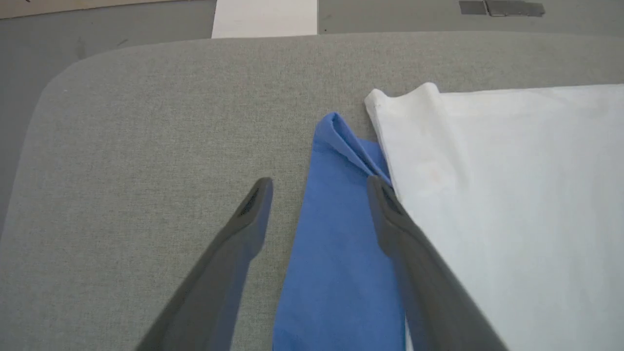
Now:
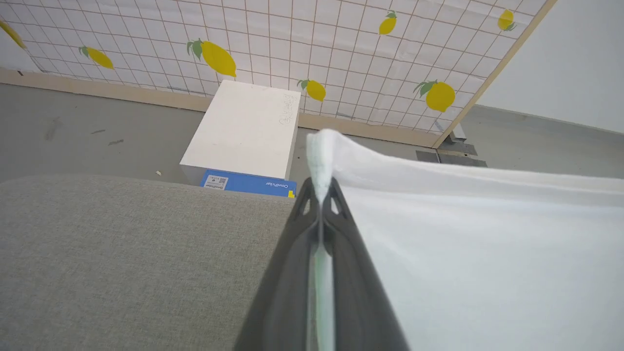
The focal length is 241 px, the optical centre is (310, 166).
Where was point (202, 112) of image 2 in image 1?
[212, 1]
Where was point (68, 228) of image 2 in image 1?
[141, 79]
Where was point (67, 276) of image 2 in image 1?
[156, 112]
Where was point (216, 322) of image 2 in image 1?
[291, 123]
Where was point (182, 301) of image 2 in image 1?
[258, 113]
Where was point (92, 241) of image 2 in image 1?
[166, 84]
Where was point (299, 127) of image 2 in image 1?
out of view
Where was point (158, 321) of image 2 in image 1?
[243, 129]
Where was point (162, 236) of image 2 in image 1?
[224, 70]
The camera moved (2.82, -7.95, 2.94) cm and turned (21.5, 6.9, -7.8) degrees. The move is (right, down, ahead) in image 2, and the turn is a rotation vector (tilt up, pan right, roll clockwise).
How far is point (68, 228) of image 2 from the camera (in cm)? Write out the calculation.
In image 1: (141, 79)
Lens distortion: too large to triangulate
Estimated depth ≈ 21.0 cm
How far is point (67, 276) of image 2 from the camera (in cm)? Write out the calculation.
In image 1: (156, 112)
Lens distortion: too large to triangulate
Estimated depth ≈ 18.4 cm
